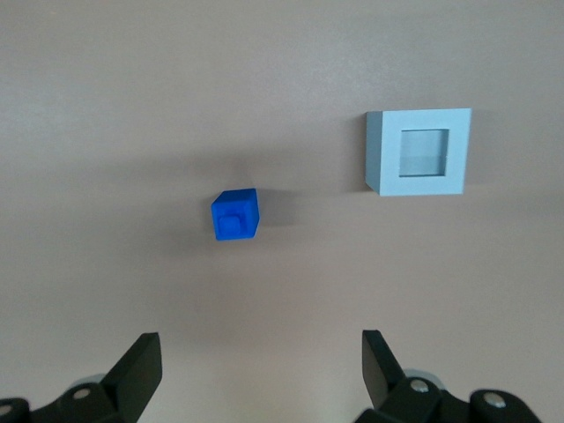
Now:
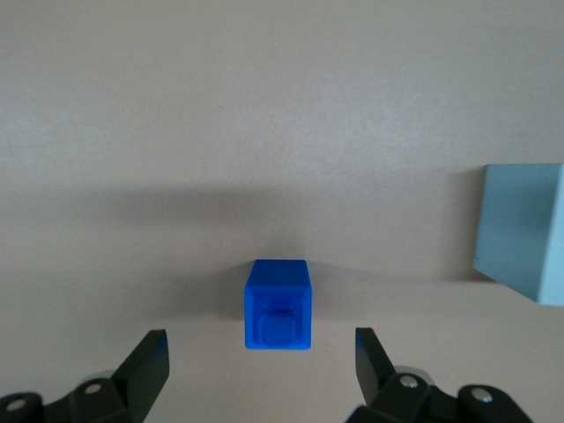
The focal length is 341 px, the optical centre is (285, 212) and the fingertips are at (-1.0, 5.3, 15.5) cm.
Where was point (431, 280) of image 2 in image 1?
[336, 193]
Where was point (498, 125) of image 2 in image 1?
[371, 84]
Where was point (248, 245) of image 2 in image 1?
[216, 183]
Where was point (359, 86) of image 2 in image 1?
[275, 68]
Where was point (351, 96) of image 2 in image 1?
[270, 76]
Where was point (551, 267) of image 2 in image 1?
[384, 173]
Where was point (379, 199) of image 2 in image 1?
[297, 143]
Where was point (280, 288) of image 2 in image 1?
[231, 202]
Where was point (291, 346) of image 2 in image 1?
[241, 236]
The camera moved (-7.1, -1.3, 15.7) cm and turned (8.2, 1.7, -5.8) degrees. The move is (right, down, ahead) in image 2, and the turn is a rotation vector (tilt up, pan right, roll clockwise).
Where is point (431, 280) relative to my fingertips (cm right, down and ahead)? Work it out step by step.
Same point in image 1: (336, 193)
Lens distortion: small
Without the rotation = (336, 193) rotated by (-8.2, -1.7, 5.8) degrees = (325, 247)
Disparity in x = 325 - 431 = -106 px
Pixels from centre = 325 - 285 = 40 px
Depth = (focal length · move right - pixels from centre · move ahead) / disparity = (341 · (-7.1) - 40 · 15.7) / (-106) = (-2421.1 - 628) / (-106) = -3049.1 / (-106) = 28.8 cm
Right of the camera ≈ 12.4 cm
Down from the camera ≈ 5.9 cm
From the fingertips = (right, down, depth) - fingertips = (12.4, 5.9, 28.8) - (-1.0, 5.3, 15.5) = (13.4, 0.6, 13.3) cm
Between the fingers? no
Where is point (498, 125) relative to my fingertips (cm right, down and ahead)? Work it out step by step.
Same point in image 1: (371, 84)
Lens distortion: small
Without the rotation = (371, 84) rotated by (-8.2, -1.7, 5.8) degrees = (367, 146)
Disparity in x = 367 - 498 = -131 px
Pixels from centre = 367 - 285 = 82 px
Depth = (focal length · move right - pixels from centre · move ahead) / disparity = (341 · (-7.1) - 82 · 15.7) / (-131) = (-2421.1 - 1287.4) / (-131) = -3708.5 / (-131) = 28.3 cm
Right of the camera ≈ 17.9 cm
Down from the camera ≈ -7.3 cm
From the fingertips = (right, down, depth) - fingertips = (17.9, -7.3, 28.3) - (-1.0, 5.3, 15.5) = (18.9, -12.6, 12.8) cm
Between the fingers? no
